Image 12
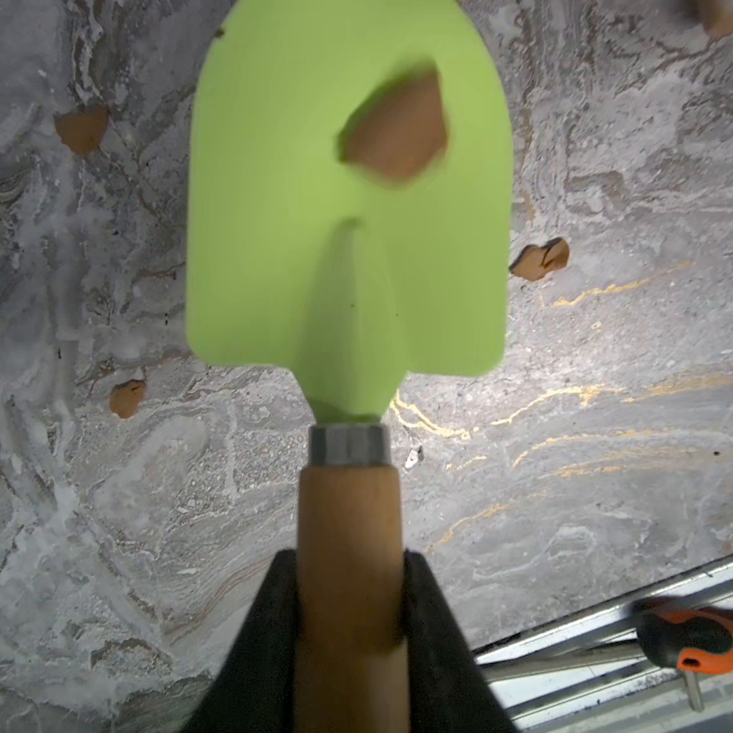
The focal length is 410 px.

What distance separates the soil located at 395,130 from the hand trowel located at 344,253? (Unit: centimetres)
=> Around 2.8 centimetres.
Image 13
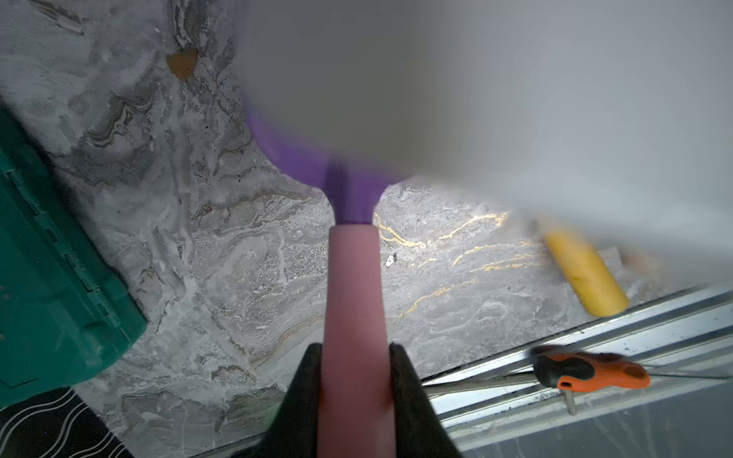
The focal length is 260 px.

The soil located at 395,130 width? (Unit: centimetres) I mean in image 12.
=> Around 2.4 centimetres, I'd say.
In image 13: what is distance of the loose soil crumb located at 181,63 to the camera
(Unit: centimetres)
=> About 19.6 centimetres from the camera.
